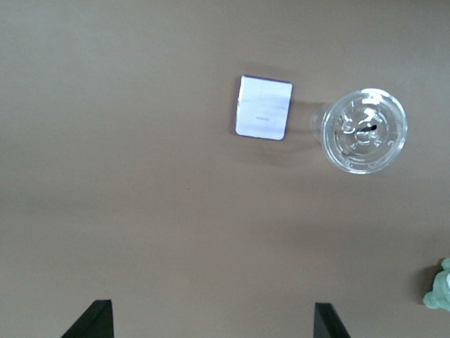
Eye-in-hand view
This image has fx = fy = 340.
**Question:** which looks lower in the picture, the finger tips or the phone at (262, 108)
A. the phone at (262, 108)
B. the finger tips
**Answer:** B

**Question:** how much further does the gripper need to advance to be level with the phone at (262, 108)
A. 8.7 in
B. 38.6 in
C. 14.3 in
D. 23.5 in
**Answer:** C

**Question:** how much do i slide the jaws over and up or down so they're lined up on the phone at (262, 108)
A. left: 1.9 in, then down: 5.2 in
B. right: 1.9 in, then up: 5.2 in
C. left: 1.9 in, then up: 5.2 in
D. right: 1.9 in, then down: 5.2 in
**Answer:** B

